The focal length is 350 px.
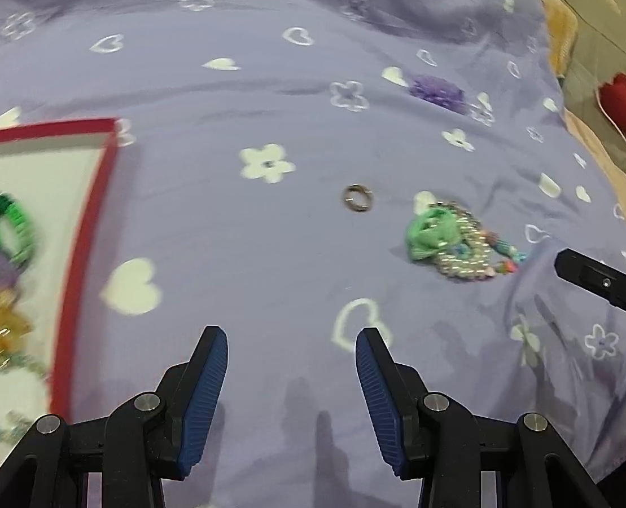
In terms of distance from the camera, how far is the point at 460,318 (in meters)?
0.232

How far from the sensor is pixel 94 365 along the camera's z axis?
15.5cm

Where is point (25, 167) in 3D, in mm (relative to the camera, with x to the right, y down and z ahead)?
(-244, -73, 216)

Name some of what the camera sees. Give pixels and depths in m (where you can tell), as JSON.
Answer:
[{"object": "small metal ring", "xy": [358, 199]}, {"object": "green band", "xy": [8, 221]}, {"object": "bed", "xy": [251, 47], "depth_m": 0.359}, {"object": "bead bracelet", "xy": [5, 399]}]

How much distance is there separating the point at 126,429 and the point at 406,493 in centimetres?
14.6

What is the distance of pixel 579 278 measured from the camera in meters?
0.164

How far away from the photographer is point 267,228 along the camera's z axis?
0.784 feet

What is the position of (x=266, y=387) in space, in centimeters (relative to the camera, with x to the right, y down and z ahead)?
(-2.4, 7.1, 17.4)

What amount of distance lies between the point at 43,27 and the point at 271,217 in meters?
0.393

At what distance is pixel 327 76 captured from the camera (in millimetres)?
353

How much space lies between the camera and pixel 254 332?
0.192 meters

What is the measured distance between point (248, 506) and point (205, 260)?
0.478 feet

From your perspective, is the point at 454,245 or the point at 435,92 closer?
the point at 454,245

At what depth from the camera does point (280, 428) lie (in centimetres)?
16.1

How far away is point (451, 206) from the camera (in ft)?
1.001

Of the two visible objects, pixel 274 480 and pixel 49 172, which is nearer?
pixel 274 480

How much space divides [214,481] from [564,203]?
49.2 centimetres

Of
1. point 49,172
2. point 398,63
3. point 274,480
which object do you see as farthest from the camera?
point 398,63
